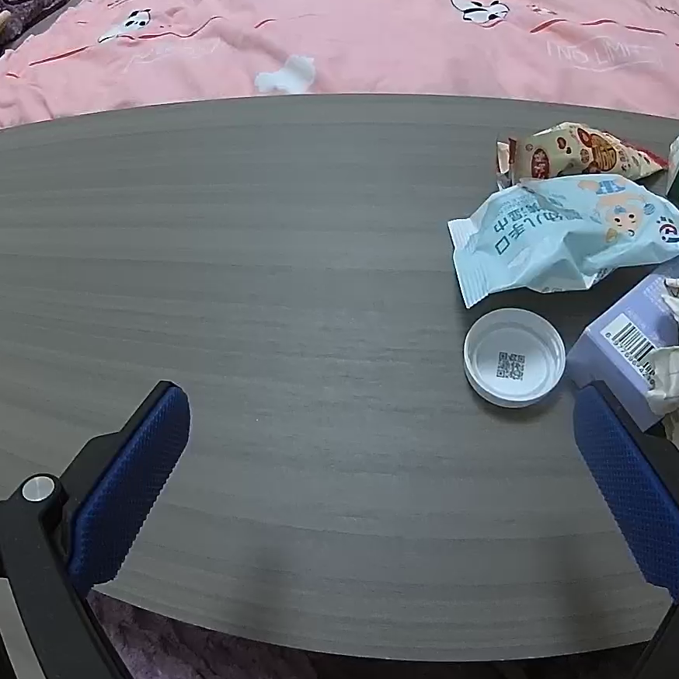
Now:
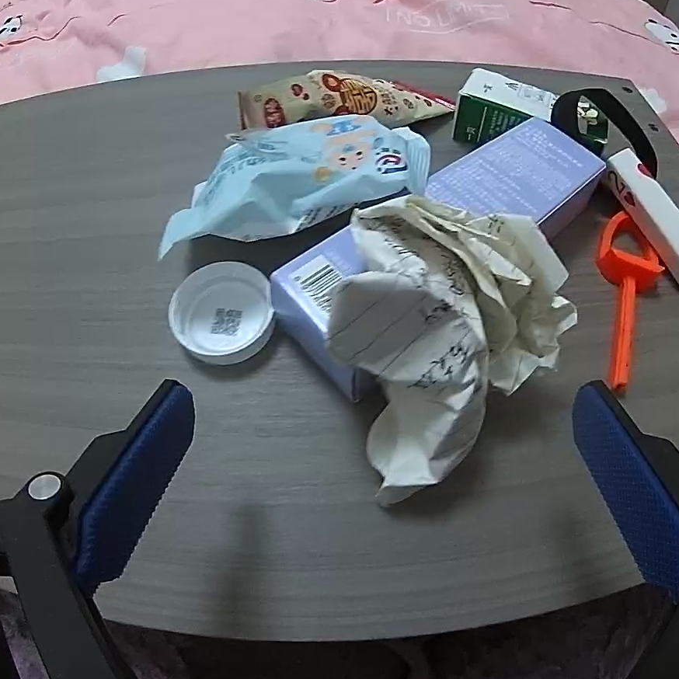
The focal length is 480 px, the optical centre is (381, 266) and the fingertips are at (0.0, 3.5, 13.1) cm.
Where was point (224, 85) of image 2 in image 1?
[417, 115]
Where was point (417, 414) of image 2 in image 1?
out of view
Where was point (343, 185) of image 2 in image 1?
[634, 249]
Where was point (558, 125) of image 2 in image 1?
out of view
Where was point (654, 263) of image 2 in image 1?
out of view
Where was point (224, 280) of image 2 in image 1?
[506, 325]
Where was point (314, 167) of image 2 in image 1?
[604, 228]
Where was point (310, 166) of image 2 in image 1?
[601, 227]
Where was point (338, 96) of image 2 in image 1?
[591, 152]
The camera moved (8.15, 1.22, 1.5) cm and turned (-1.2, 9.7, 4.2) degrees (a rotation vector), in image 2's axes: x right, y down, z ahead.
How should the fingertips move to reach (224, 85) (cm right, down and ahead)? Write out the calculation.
In image 1: (417, 115)
Lens distortion: too large to triangulate
Depth by eye ≈ 27.8 cm
Right of the camera ≈ -10.0 cm
Down from the camera ≈ -11.6 cm
From the fingertips = (right, down, depth) − fingertips = (-10.0, -11.6, 27.8) − (0.0, 3.5, 13.1) = (-10.0, -15.1, 14.7) cm
Is that point where the fingertips would close? no
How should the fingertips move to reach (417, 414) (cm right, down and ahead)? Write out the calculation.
In image 1: out of view, so can't triangulate
Depth by eye ≈ 12.8 cm
Right of the camera ≈ 1.0 cm
Down from the camera ≈ 4.1 cm
From the fingertips = (right, down, depth) − fingertips = (1.0, 4.1, 12.8) − (0.0, 3.5, 13.1) = (1.0, 0.6, -0.3) cm
Is that point where the fingertips would close? yes
